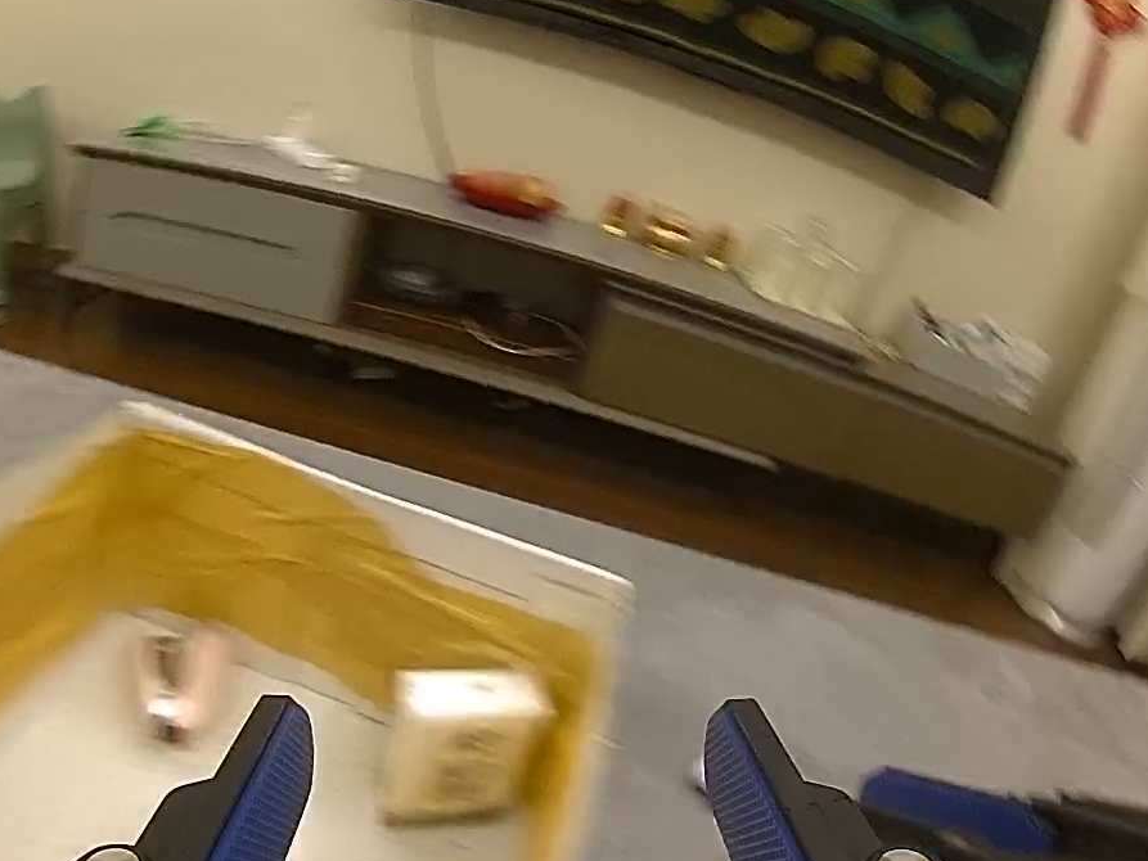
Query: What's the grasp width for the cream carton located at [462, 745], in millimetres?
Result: 57 mm
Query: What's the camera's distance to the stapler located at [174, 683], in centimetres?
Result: 31.0 cm
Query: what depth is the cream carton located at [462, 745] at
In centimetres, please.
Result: 28.2 cm
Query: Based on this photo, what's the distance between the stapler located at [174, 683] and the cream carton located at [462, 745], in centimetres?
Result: 12.9 cm
